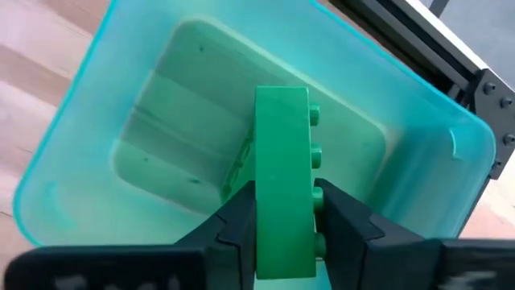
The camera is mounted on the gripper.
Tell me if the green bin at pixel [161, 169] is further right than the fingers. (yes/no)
No.
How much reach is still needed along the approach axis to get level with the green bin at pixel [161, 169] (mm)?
The green bin at pixel [161, 169]: 48 mm.
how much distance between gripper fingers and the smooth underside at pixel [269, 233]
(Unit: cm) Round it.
3 cm.
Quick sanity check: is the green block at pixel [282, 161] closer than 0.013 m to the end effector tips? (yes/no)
No.
